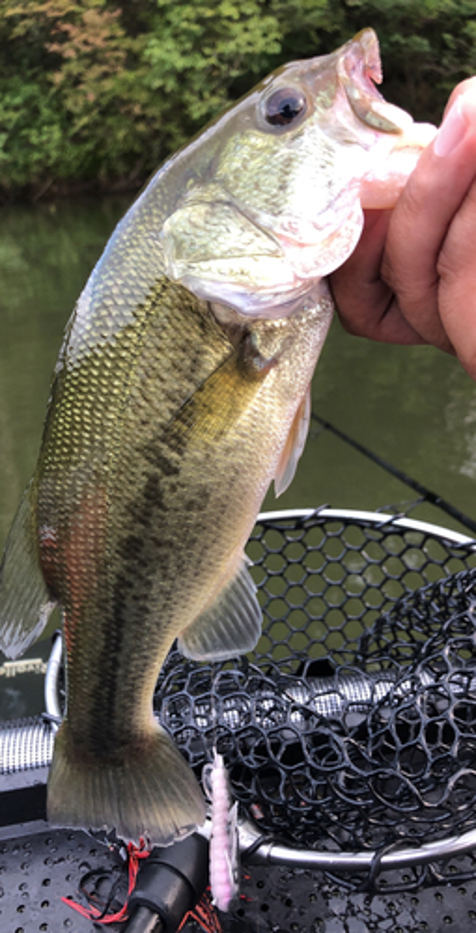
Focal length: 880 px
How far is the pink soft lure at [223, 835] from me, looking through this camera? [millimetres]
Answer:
442 mm
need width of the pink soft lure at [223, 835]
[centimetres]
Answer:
1.4 cm
